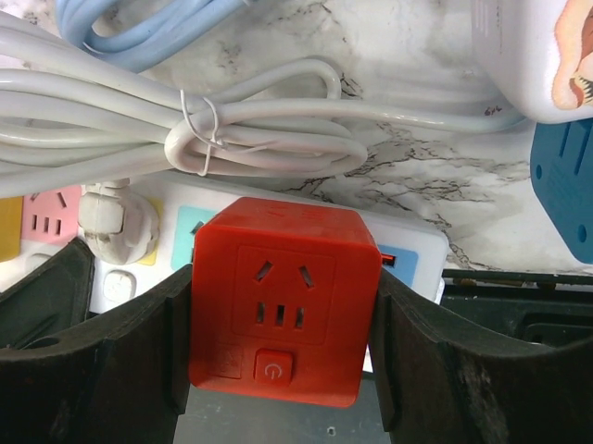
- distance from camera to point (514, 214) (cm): 20.3
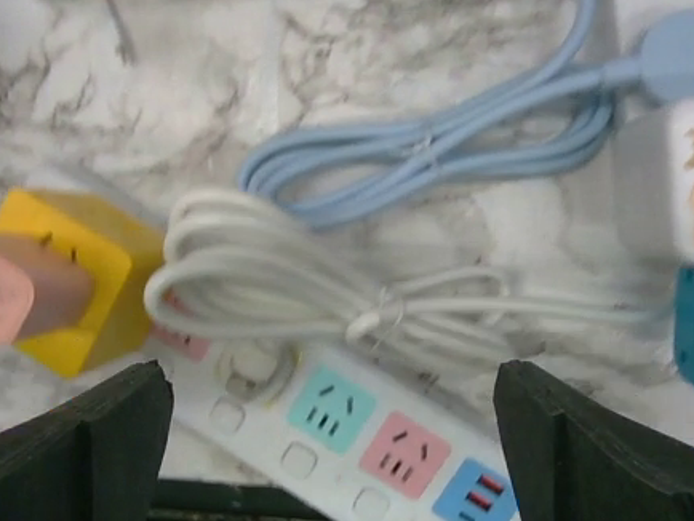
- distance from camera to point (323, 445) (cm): 30.1
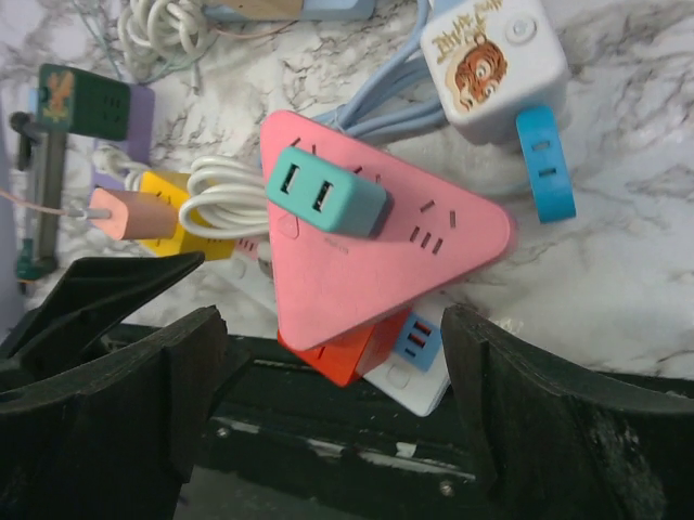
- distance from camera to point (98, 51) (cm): 49.2
